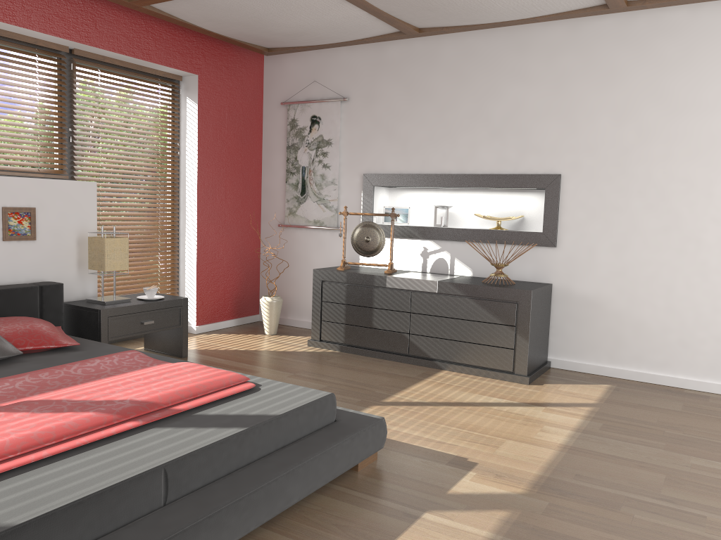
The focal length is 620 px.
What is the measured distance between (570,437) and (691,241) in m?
1.72

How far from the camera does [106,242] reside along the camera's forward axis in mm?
3926

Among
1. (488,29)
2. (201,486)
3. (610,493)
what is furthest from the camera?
(488,29)

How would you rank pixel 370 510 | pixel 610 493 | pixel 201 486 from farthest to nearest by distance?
1. pixel 610 493
2. pixel 370 510
3. pixel 201 486

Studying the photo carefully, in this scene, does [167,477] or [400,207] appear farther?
[400,207]

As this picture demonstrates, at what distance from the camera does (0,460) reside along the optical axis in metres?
1.77

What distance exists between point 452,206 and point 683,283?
1.74m

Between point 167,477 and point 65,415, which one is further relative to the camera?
point 65,415

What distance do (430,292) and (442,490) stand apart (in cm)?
203

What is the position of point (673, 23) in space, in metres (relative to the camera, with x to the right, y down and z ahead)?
(1.97, -1.56, 3.93)

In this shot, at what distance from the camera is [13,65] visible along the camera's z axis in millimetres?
3928

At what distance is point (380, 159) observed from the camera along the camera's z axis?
5087 mm

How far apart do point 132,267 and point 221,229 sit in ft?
2.78

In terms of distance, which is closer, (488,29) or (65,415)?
(65,415)

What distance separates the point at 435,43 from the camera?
15.7 ft

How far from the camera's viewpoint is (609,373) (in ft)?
14.0

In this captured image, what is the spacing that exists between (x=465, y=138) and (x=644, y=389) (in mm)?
2158

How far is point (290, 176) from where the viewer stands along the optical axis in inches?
218

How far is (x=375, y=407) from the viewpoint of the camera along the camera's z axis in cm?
343

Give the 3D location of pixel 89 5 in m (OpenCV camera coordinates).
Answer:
(-1.79, -1.75, 4.13)

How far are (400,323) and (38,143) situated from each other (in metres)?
2.74

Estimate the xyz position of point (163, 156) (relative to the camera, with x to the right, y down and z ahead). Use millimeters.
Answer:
(-1573, -909, 4992)

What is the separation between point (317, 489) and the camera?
2295mm
